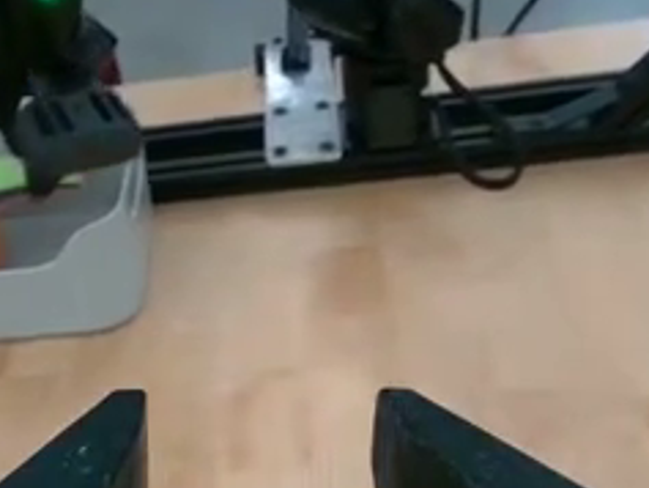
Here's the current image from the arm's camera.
Give me the depth of pixel (365,316). Report lengths in mm. Number only.
503
I need to know which is nearer the camera, pixel (524,341) or pixel (165,64).
pixel (524,341)
Order pixel (371,382) and pixel (412,253) by distance to the camera: which is closest?
pixel (371,382)
At what distance from the camera does pixel (565,86) appear, in mm? Number only.
635
How far does pixel (376,198) lie from the point of view of this shot, in mm? Number only.
589
